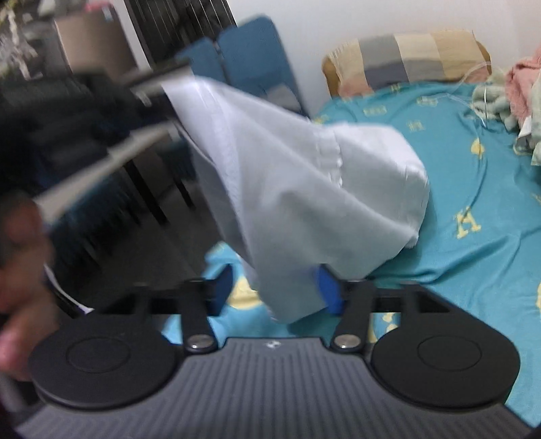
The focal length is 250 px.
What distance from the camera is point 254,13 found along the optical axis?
1090mm

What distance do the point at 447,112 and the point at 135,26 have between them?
2226mm

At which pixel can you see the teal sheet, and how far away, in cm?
[473, 189], 29.8 cm

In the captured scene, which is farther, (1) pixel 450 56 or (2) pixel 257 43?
(2) pixel 257 43

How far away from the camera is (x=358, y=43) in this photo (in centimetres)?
89.7

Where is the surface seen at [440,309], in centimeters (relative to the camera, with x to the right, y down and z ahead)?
(5.6, 3.4, 6.7)

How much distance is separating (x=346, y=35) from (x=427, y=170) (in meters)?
1.015

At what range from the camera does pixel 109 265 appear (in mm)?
1349

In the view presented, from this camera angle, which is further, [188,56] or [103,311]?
[188,56]

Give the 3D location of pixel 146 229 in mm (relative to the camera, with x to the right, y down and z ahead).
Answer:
(-883, 134, 1561)

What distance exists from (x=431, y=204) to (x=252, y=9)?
1400 millimetres

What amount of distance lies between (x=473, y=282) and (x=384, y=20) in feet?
4.043

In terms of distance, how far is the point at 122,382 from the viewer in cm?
3.6

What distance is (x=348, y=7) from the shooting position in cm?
89.6

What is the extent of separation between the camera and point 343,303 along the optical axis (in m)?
0.084

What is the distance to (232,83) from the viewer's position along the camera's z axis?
4.354ft

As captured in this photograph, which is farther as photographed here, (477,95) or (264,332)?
(477,95)

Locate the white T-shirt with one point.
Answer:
(304, 189)

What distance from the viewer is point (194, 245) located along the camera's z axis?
120.8 centimetres
